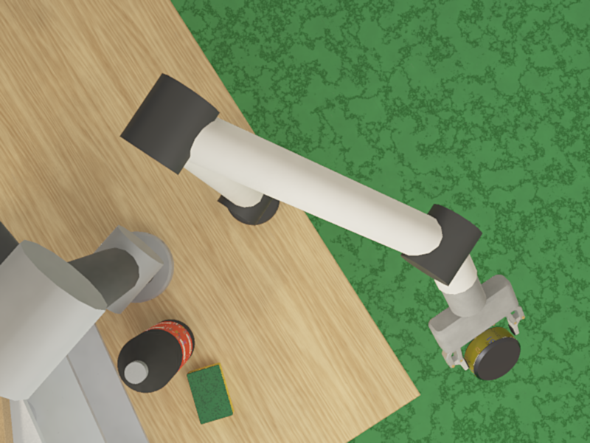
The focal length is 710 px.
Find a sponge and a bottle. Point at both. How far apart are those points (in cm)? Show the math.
Sponge: at (210, 393), depth: about 127.7 cm
Bottle: at (155, 356), depth: about 104.4 cm
Gap across the image: about 12.2 cm
Depth gap = 127.7 - 104.4 = 23.3 cm
Distance = sqrt(gap across the image^2 + depth gap^2) = sqrt(12.2^2 + 23.3^2) = 26.3 cm
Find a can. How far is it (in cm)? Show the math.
Location: (493, 354)
Edge pixels: (472, 371), (513, 336)
Apparent span = sqrt((513 - 472)^2 + (371 - 336)^2) = 54 px
Actual span: about 8.1 cm
Distance from the camera = focal length * actual span / apparent span = 710 * 8.1 / 54 = 106.5 cm
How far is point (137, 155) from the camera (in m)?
1.321
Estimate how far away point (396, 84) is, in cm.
227.1
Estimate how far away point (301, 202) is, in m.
0.834
